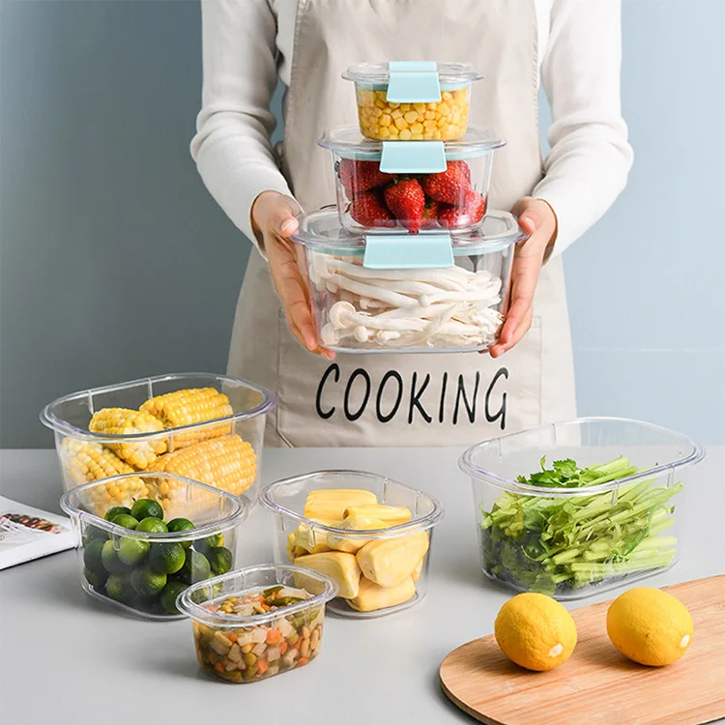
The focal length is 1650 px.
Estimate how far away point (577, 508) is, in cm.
138.3
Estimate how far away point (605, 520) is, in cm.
139.8
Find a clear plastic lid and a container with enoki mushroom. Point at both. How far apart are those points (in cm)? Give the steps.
Clear plastic lid: at (355, 245), depth ≈ 143.0 cm
Container with enoki mushroom: at (408, 285), depth ≈ 143.4 cm
Difference across the image ≈ 5.8 cm
Depth difference = 143.4 - 143.0 = 0.4 cm
Distance = √(difference across the image² + depth difference²) = √(5.8² + 0.4²) = 5.8 cm
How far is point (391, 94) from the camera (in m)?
1.377
